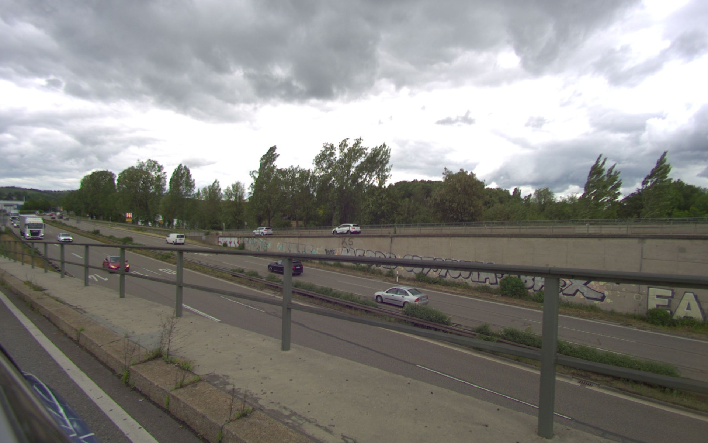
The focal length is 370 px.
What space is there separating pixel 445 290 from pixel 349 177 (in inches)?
1302

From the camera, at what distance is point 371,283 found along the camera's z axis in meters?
37.6

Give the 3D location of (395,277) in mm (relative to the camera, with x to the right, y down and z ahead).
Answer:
(5095, 6071, 40171)

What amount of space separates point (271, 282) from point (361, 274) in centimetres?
1339

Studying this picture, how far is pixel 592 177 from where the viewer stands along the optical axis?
121 ft

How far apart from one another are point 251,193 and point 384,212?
32281 mm

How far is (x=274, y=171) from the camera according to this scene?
72.6 m

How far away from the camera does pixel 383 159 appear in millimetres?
65460

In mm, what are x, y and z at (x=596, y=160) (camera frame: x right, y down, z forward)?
(24941, -5849, 37081)

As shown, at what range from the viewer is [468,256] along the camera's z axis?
34943mm

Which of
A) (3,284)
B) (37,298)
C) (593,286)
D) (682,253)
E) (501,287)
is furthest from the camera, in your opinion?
(501,287)

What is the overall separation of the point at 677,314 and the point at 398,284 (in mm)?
21171

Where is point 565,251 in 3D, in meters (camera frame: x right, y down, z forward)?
(17.42, 2.47, 29.57)

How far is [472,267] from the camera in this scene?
34.7 m

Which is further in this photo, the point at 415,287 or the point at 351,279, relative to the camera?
the point at 351,279

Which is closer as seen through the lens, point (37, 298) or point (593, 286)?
point (37, 298)

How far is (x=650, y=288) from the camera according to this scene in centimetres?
2603

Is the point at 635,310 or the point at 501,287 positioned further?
the point at 501,287

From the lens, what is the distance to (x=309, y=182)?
226 ft

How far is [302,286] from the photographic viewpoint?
94.6 feet

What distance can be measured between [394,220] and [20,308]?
4769 cm

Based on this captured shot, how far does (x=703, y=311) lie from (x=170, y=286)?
39567 millimetres

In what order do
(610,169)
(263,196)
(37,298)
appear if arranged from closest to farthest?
(37,298) → (610,169) → (263,196)
